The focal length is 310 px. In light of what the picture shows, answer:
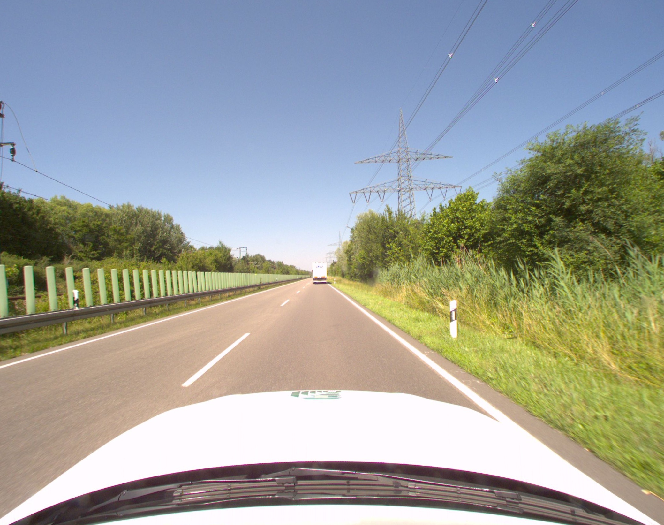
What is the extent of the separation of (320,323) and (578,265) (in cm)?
730

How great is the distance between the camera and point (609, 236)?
30.4 feet

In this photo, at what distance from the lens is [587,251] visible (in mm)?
8893

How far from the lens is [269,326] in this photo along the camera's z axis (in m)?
9.18

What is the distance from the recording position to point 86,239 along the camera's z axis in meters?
53.4

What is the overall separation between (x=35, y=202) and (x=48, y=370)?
69.5 metres

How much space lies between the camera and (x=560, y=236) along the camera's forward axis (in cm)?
955

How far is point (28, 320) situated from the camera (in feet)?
22.3

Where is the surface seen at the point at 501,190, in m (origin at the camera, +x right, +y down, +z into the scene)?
(5.89, -2.49, 11.43)

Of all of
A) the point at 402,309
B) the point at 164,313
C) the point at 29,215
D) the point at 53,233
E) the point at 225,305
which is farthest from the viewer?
the point at 53,233

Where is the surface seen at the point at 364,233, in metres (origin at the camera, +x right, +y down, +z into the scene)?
(3.67, -3.43, 37.78)

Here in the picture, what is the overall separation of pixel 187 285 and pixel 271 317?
315 inches

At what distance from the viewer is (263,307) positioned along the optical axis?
14.9 m

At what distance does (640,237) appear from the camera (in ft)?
28.3

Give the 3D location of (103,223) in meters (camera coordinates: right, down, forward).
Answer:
(-43.33, -7.32, 55.91)

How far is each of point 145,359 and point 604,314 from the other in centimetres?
854

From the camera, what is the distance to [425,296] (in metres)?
11.0

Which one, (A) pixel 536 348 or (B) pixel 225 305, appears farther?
(B) pixel 225 305

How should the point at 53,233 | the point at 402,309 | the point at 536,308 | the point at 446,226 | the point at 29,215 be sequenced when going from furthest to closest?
the point at 53,233, the point at 29,215, the point at 446,226, the point at 402,309, the point at 536,308

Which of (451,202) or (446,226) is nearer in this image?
(446,226)

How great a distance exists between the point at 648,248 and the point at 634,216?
0.90 m

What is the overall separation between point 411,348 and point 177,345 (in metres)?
5.18
